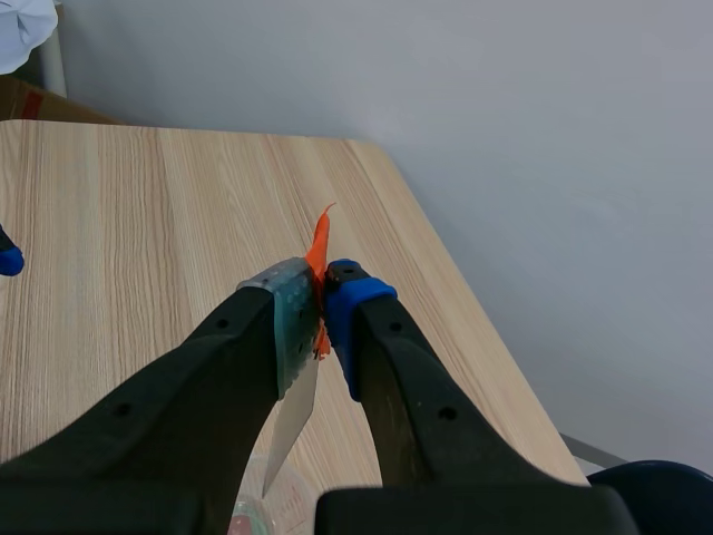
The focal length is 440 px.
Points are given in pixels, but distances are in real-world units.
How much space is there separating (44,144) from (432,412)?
26.53 inches

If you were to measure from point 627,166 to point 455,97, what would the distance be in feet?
1.05

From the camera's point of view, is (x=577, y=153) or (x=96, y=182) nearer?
(x=96, y=182)

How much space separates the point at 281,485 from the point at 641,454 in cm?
133.0

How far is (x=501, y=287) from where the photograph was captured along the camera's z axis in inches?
39.05

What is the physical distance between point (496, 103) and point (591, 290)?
0.47 metres

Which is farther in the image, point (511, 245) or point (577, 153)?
point (511, 245)

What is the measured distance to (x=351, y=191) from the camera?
0.70 meters

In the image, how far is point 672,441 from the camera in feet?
3.99

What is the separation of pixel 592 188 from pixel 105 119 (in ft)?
3.04

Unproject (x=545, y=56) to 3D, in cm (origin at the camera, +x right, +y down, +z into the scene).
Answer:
(28.1, -32.2, 66.5)

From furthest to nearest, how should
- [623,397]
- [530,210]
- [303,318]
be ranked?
[623,397]
[530,210]
[303,318]

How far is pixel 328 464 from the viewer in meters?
0.42

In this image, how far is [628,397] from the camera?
1134mm

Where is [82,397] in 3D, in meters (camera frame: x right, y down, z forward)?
(-0.254, 0.120, 0.390)

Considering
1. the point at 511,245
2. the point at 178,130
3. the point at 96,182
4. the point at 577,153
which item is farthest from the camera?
the point at 511,245

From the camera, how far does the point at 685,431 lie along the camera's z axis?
3.843ft

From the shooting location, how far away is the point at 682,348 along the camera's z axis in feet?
3.21

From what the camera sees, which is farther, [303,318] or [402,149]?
[402,149]

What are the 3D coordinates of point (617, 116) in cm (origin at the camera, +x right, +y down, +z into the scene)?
(41.0, -24.0, 69.5)

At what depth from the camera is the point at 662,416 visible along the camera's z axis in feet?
3.78

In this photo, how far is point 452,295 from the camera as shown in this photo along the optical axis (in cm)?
63.2

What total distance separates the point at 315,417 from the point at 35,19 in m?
0.63
